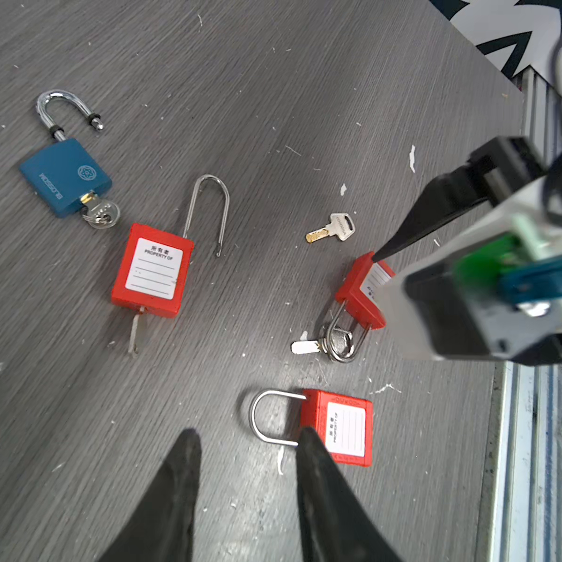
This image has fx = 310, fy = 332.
Q1. If the robot picked up the key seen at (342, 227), which way would it have to carry it in the image to reach the shackle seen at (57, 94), down or up?
[1] down [2] up
A1. [2] up

Q2. Measured from the gripper's fingertips, which is closer: the blue padlock seen at (63, 174) or the red padlock seen at (335, 414)?
[1] the red padlock [2] the blue padlock
A2. [1] the red padlock

Q3. Going by the photo, to move the key to where the shackle is, would you go right or left?
[1] right [2] left
A3. [2] left

Q4. camera-relative depth of the key versus the blue padlock seen at (63, 174): farther or closer?
[1] farther [2] closer
A4. [1] farther

